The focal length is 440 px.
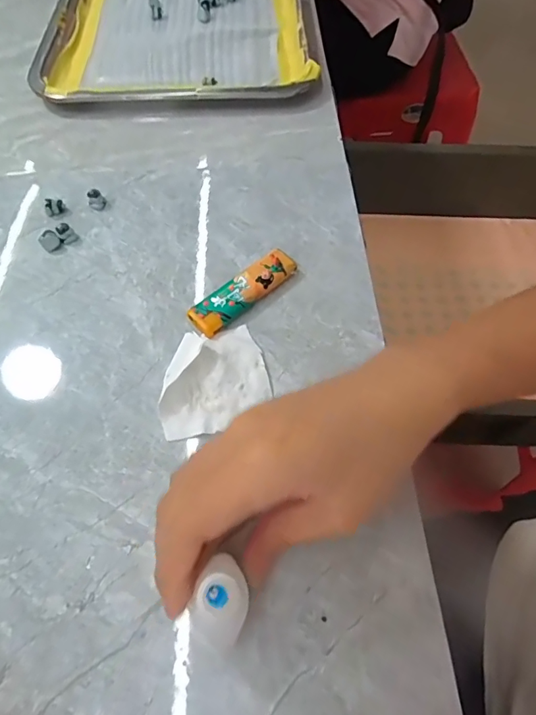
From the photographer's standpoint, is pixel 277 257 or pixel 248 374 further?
pixel 277 257

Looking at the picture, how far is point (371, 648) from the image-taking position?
199mm

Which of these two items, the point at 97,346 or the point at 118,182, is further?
the point at 118,182

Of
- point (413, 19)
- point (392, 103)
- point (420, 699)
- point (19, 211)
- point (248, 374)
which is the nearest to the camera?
point (420, 699)

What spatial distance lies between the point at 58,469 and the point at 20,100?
14.11 inches

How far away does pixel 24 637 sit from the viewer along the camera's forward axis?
200 millimetres

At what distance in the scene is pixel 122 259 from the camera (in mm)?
309

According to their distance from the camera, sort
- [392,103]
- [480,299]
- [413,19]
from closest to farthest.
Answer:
[480,299]
[413,19]
[392,103]

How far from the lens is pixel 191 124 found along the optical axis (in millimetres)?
385

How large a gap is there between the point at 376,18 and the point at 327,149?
0.602 metres

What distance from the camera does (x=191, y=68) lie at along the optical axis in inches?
16.21

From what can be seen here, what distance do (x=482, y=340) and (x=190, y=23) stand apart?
446 millimetres

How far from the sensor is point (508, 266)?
0.699m

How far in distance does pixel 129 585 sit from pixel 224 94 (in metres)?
0.381

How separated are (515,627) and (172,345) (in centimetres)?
30.9

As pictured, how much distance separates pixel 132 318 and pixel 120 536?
132 mm

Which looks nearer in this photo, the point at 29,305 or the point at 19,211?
the point at 29,305

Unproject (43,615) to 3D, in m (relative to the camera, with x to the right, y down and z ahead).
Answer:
(-0.104, 0.118, 0.204)

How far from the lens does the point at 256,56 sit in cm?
43.2

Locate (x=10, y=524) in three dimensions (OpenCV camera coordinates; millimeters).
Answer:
(-130, 84, 223)

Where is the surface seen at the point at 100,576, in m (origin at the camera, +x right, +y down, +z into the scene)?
(-0.080, 0.104, 0.212)

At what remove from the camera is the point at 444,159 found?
2.121ft

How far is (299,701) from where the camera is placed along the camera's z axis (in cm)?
19.0
